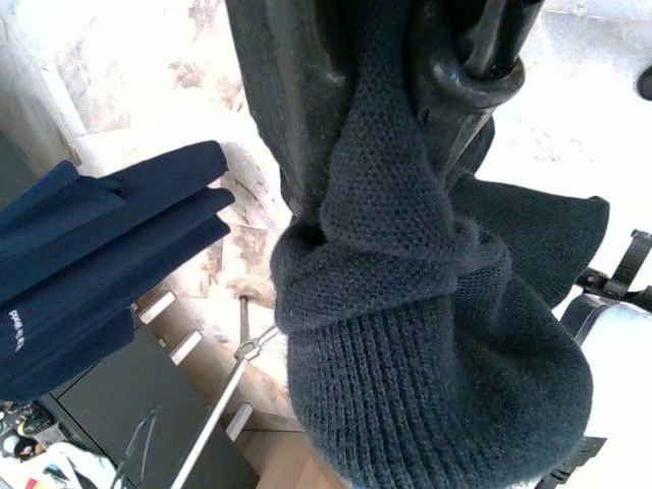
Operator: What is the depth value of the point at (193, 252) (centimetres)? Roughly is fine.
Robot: 93 centimetres from the camera.
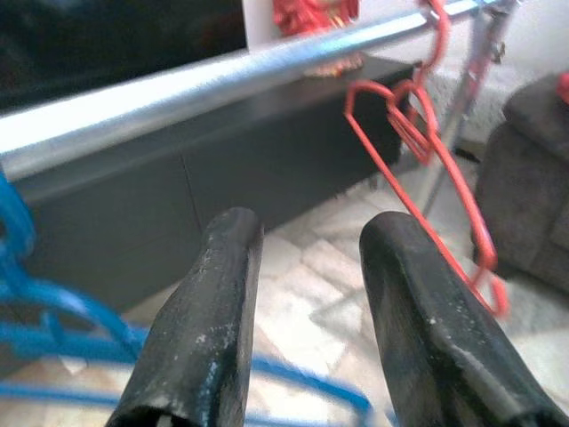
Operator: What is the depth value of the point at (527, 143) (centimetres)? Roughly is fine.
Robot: 84 centimetres from the camera.
